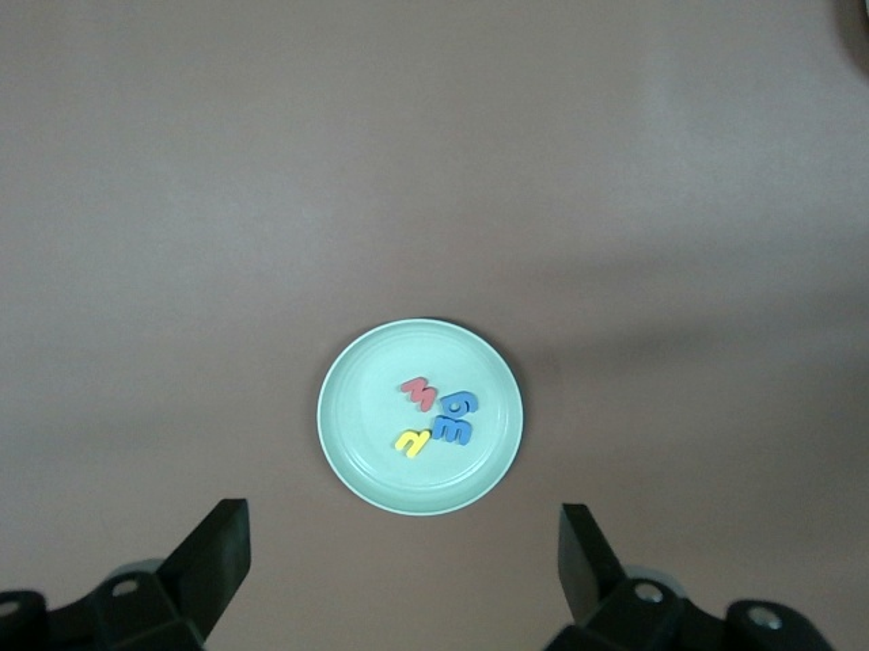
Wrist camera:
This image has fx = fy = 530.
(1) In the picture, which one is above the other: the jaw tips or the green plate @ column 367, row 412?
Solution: the green plate @ column 367, row 412
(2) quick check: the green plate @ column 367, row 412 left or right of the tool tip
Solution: left
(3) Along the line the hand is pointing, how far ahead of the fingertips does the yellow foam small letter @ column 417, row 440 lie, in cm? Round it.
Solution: 36
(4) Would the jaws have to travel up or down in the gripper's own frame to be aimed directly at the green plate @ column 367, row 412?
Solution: down
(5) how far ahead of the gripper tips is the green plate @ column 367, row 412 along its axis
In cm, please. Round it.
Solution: 36
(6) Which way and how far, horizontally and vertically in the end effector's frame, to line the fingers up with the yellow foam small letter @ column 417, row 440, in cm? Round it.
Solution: 1 left; 8 down
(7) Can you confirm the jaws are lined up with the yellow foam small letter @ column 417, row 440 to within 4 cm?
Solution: no
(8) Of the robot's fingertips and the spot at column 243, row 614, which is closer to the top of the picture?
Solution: the robot's fingertips
